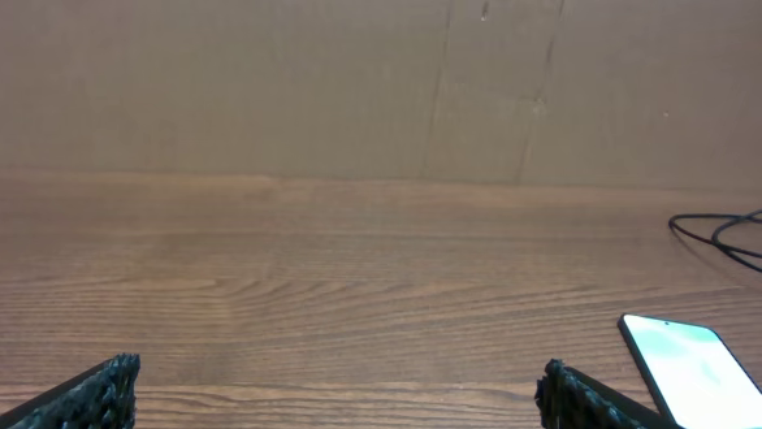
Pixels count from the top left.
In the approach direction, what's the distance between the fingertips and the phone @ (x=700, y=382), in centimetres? about 15.8cm
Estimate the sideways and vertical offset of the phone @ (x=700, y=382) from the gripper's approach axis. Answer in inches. right: 10.3in, down: 6.3in
